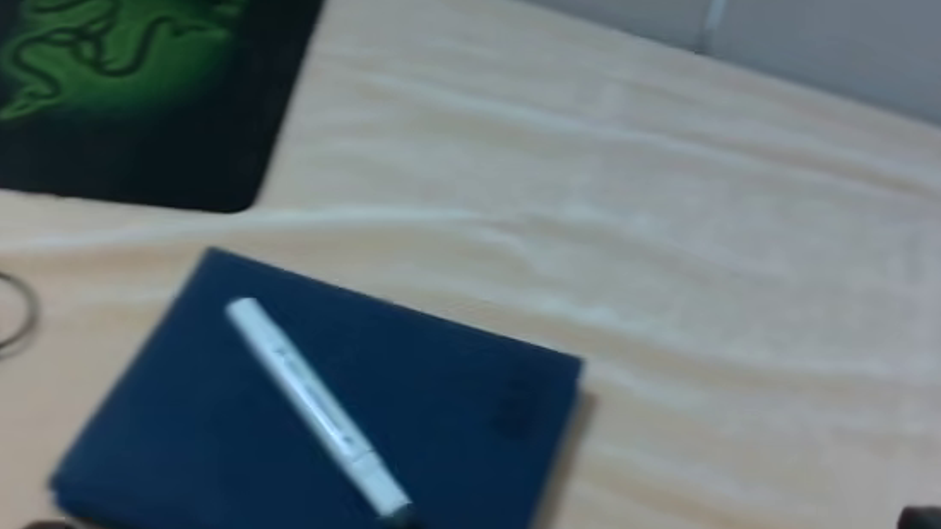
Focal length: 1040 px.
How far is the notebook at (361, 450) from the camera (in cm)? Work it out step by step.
Physical span: about 20.7 cm
Edges: (127, 369), (536, 511)
Apparent span = sqrt((536 - 127)^2 + (511 - 369)^2) = 433 px
Distance from the camera = focal length * physical span / apparent span = 1040 * 20.7 / 433 = 49.7 cm
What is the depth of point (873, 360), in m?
0.54
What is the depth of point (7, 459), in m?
0.49
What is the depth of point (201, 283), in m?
0.54
